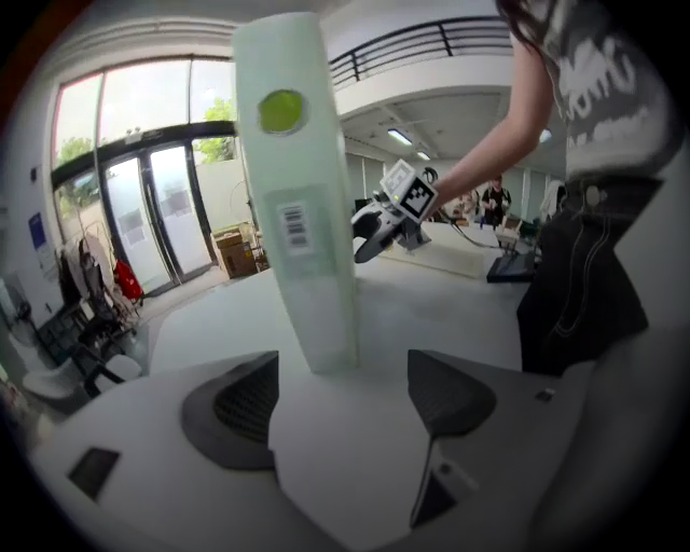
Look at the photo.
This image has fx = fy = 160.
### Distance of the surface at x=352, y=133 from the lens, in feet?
Maybe 11.5 feet.

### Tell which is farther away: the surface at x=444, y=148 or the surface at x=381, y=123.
The surface at x=444, y=148, by depth.

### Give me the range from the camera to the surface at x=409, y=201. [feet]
Looks like 0.8 feet.

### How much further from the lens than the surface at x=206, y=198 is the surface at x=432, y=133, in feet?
Just about 3.4 feet.

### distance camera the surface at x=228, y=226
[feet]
The surface at x=228, y=226 sits about 8.6 feet away.

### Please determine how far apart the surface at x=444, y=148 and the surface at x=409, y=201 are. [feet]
I'd say 21.4 feet.

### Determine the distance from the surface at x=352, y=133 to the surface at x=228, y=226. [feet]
approx 12.6 feet

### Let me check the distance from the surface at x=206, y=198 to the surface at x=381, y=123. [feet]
About 13.0 feet apart.

